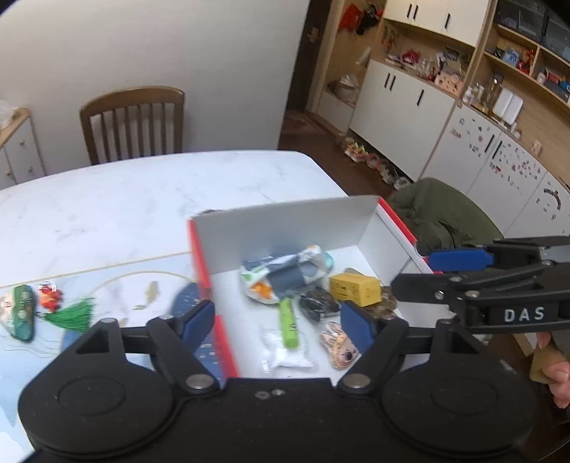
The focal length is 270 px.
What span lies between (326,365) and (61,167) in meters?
1.392

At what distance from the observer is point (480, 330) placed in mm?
97

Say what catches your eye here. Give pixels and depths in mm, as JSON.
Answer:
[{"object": "white cardboard box", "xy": [285, 228], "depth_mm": 356}, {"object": "bunny charm", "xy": [338, 343], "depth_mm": 295}, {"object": "black packet", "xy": [316, 304], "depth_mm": 324}, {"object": "green tassel", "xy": [74, 315], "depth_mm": 267}, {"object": "green tube", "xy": [288, 326], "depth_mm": 288}, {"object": "yellow carton", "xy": [354, 289], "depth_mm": 322}]

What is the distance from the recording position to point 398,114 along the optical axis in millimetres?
1900

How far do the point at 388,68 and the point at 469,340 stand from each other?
2.506 metres

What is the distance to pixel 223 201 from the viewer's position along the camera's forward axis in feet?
1.566

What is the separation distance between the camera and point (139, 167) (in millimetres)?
504

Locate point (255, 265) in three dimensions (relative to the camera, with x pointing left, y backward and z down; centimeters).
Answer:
(3.3, -35.4, 2.9)

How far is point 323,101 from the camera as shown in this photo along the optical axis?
108.19 inches

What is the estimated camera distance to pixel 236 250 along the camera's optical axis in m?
0.346

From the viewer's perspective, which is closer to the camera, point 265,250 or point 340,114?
point 265,250

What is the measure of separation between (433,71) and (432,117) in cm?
57.6

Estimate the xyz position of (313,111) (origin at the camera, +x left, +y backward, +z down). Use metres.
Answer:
(-0.403, -2.917, -1.596)

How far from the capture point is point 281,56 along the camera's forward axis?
1.047 m

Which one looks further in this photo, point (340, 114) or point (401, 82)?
point (340, 114)

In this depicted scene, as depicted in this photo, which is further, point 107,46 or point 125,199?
point 107,46

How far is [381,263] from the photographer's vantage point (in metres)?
0.405

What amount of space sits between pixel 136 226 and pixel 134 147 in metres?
0.845
